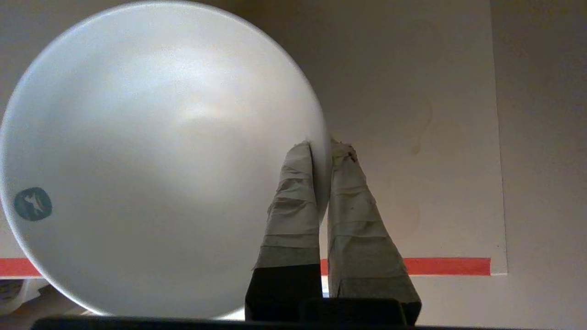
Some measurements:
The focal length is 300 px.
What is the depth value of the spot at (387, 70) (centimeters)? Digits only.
19.5
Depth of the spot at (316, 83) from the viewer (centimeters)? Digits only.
19.4
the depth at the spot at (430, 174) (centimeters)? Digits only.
19.2
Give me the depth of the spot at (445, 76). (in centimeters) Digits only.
19.7
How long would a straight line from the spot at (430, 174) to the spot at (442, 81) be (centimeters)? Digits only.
6.3
